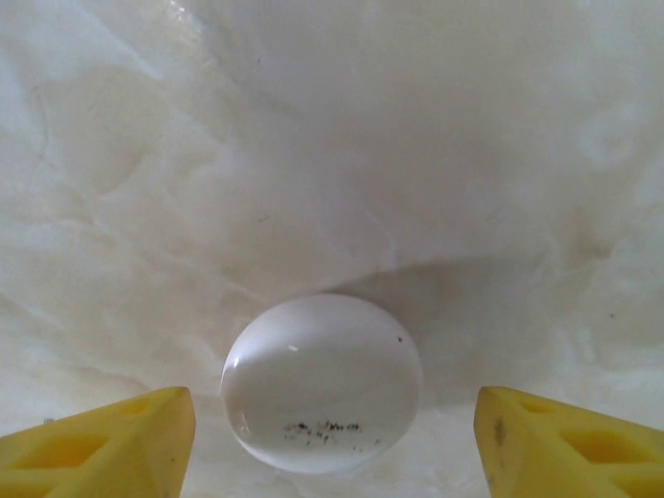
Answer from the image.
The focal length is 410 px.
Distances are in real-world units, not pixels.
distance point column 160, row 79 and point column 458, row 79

5.9 centimetres

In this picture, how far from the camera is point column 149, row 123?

8.0 centimetres

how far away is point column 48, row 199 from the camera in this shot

8.4 centimetres

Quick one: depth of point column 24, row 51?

7.3 centimetres

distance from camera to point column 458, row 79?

8.3 centimetres

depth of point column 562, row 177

9.6 centimetres

